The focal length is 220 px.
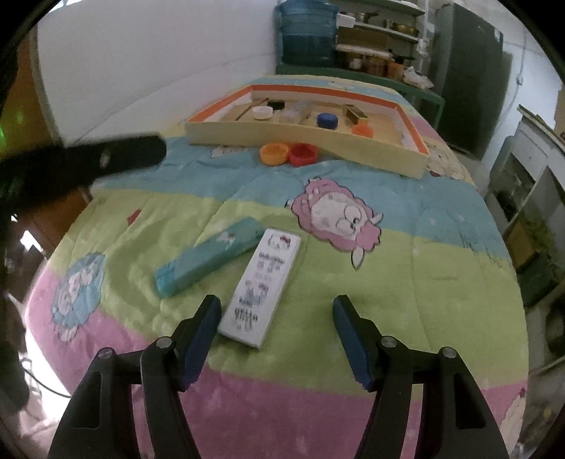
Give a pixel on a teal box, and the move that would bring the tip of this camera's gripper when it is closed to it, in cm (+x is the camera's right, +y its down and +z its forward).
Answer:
[212,260], offset (-4.3, -2.4, 0.6)

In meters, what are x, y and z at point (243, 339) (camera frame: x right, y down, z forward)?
(-0.018, 0.051, 0.105)

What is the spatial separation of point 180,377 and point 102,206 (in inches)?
9.23

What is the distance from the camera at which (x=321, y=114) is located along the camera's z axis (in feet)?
0.885

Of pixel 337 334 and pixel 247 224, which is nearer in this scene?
pixel 337 334

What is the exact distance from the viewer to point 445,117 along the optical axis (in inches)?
49.93

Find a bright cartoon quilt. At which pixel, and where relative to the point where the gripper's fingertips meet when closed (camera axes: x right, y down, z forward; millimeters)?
(406, 282), offset (87, -8, 0)

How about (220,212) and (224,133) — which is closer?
(220,212)

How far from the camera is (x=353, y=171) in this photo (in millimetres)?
204

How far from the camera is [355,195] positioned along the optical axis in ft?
0.600

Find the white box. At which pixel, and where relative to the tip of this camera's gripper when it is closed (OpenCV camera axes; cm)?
(263, 291), offset (-1.0, -0.8, -0.8)

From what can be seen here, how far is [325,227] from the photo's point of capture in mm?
161

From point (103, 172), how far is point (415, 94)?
1.115 m

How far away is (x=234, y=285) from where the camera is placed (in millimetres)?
133

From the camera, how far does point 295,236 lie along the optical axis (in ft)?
0.465

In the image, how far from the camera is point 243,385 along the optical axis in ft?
0.312

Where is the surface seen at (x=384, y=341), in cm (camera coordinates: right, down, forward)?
(4.2, 4.0, 7.3)

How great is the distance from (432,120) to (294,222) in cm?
108.4

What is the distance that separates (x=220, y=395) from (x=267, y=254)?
0.290ft

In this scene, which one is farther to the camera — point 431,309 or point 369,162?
point 369,162
